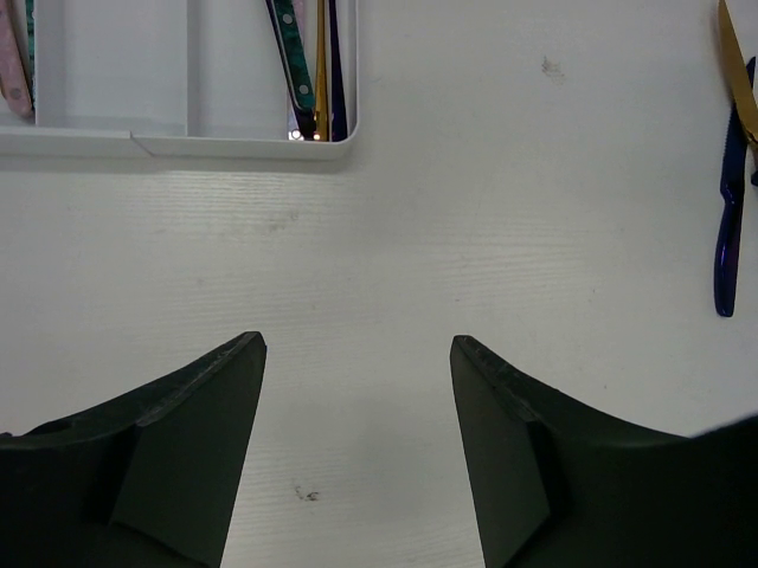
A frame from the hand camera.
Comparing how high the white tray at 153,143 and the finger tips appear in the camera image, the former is higher.
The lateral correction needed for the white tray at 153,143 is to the left.
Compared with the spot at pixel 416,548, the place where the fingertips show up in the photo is higher.
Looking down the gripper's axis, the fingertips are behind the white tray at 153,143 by 16.0 cm.
